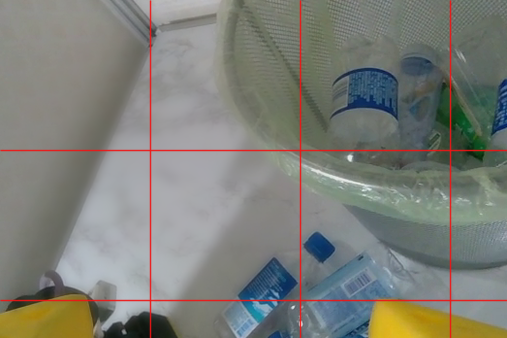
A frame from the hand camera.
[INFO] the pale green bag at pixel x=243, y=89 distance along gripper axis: 16.4 cm
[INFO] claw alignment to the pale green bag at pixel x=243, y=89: right 0.7 cm, then up 1.9 cm
